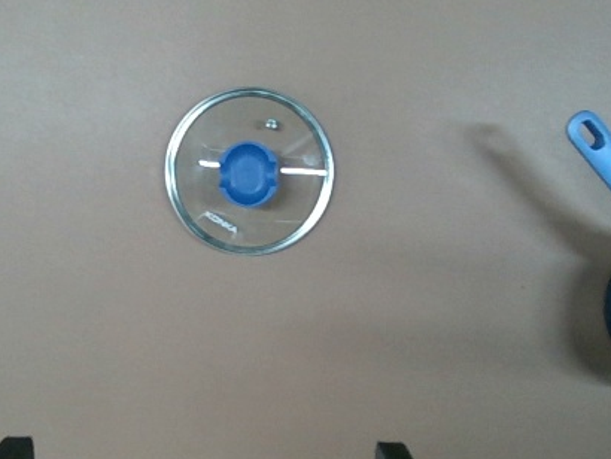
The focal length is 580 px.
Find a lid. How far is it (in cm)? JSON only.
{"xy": [248, 164], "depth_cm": 54.9}
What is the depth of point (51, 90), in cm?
59.6
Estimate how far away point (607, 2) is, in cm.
57.1
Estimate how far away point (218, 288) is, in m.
0.625
